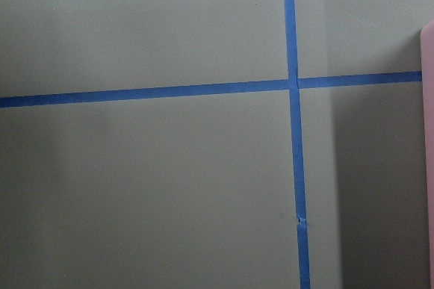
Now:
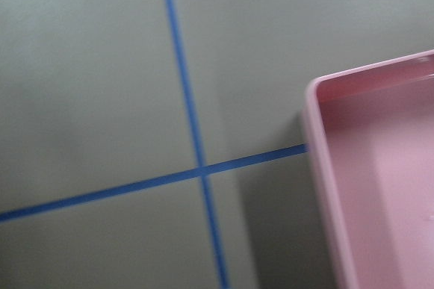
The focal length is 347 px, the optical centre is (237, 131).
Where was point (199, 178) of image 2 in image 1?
[287, 92]
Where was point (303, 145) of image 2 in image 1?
[419, 73]
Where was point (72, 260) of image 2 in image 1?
[130, 164]
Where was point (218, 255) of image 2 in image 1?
[297, 181]
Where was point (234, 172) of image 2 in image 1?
[330, 90]
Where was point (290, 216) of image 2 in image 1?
[387, 150]
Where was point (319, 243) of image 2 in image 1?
[415, 186]
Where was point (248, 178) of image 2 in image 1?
[345, 100]
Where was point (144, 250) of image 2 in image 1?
[214, 164]
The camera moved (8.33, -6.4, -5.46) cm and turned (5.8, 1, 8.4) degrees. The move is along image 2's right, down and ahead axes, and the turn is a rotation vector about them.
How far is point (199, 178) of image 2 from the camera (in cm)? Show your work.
Match in image 1: (287, 92)
Lens distortion: small
With the camera's turn undone = (287, 92) rotated by (-5.8, -1, -8.4) degrees = (277, 121)
Shift in x = 277 - 199 = 78 px
Pixels from centre = 277 - 237 = 40 px
Depth = (focal length * move right - pixels from centre * move ahead) / shift = (347 * 8.33 - 40 * (-5.46)) / 78 = (2890.51 - (-218.4)) / 78 = 3108.91 / 78 = 39.9 cm
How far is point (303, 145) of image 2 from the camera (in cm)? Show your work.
Match in image 1: (419, 73)
Lens distortion: small
With the camera's turn undone = (419, 73) rotated by (-5.8, -1, -8.4) degrees = (401, 84)
Shift in x = 401 - 303 = 98 px
Pixels from centre = 401 - 237 = 164 px
Depth = (focal length * move right - pixels from centre * move ahead) / shift = (347 * 8.33 - 164 * (-5.46)) / 98 = (2890.51 - (-895.44)) / 98 = 3785.95 / 98 = 38.6 cm
